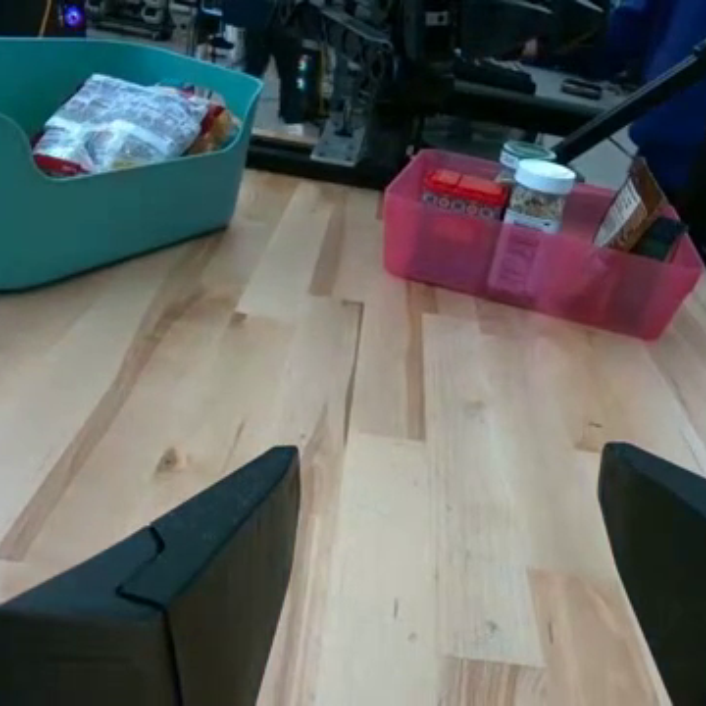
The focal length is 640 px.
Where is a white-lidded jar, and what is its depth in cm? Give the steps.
Location: (544, 177)
Opposite edges: (532, 228), (549, 162)
Size in pixels = √((549 − 532)² + (228 − 162)²) = 68 px
Actual size ≈ 5.1 cm
Distance = focal length × actual size ÷ size in pixels = 640 × 5.1 ÷ 68 = 48.0 cm
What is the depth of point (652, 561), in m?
0.09
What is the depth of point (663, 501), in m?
0.09
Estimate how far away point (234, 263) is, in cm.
49.7
